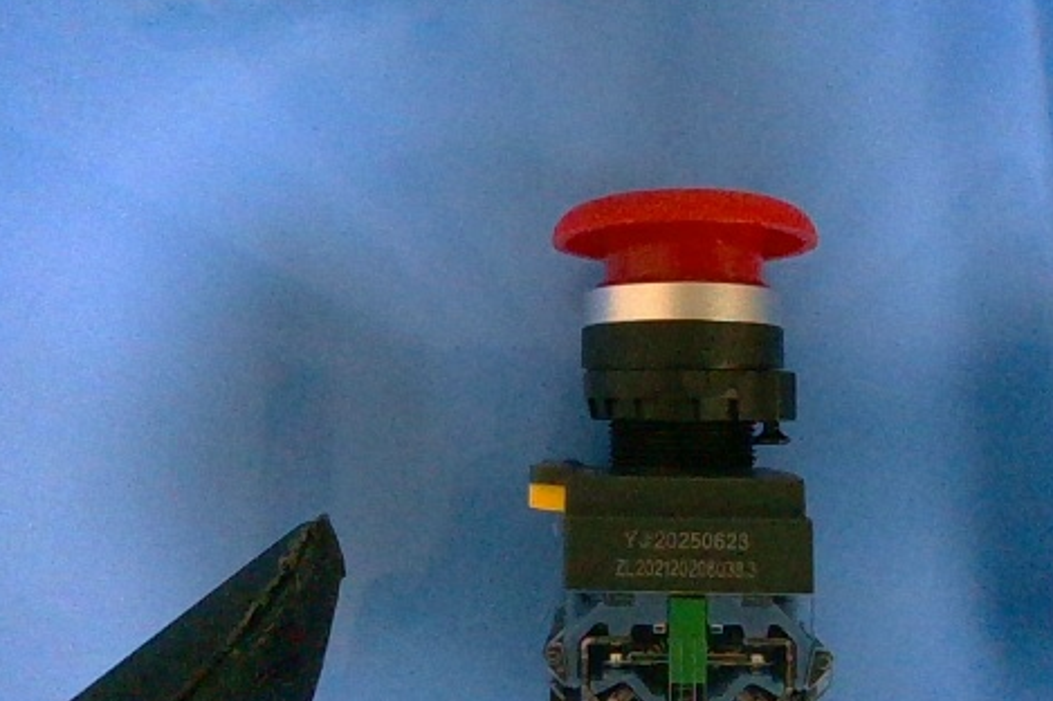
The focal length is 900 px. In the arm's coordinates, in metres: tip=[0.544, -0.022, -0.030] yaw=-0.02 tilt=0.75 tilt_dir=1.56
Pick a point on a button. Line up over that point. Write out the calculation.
Button: at (681, 466)
Going straight down, the gripper lands at: (677, 532)
Gap right in the image: about 0.001 m
Gap up in the image: about 0.008 m
Image right, in the arm's axes = (cos(yaw), sin(yaw)) = (cos(-0.02), sin(-0.02)) = (1.000, -0.020)
Image up, in the arm's axes = (-sin(yaw), cos(yaw)) = (0.020, 1.000)
Move = gap right * image right + gap up * image up = 0.001 * (1.000, -0.020) + 0.008 * (0.020, 1.000) = (0.001, 0.008) m
Target = tip + move = (0.544, -0.022) + (0.001, 0.008) = (0.545, -0.014) m
Length of the move = sqrt(0.001^2 + 0.008^2) = 0.008 m
Lined up to begin with (within 0.02 m)? 0.008 < 0.02, so yes
